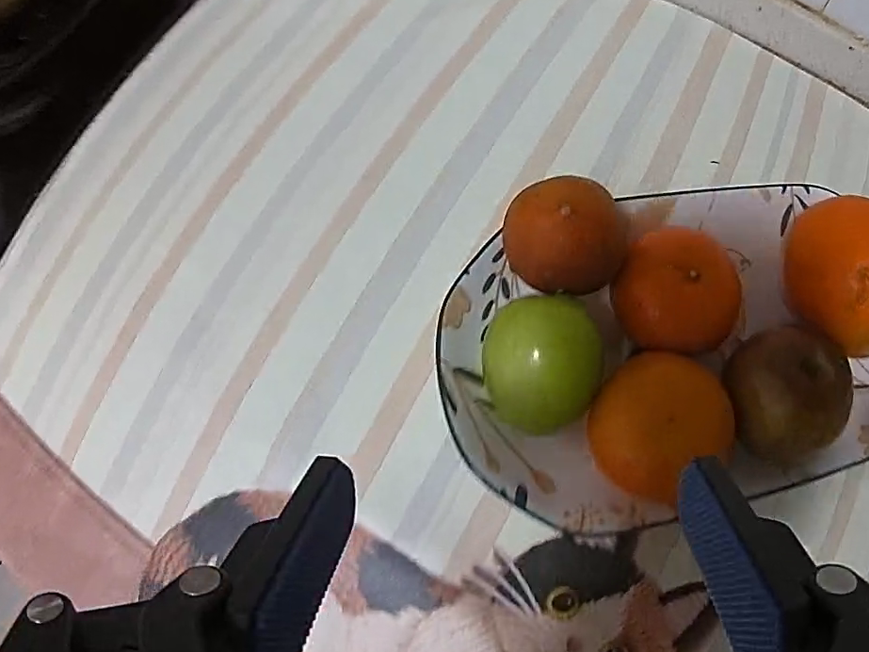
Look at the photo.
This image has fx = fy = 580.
What should the robot do to move the patterned bowl at (548, 477) to where the green fruit at (543, 349) is? Give the distances along the camera's left/right, up/down and forward/back. (Unit: inches)
Answer:
0.2 in left, 2.4 in up, 1.1 in back
Does the green fruit at (543, 349) have a width smaller than 3 in? Return a boolean.
Answer:
true
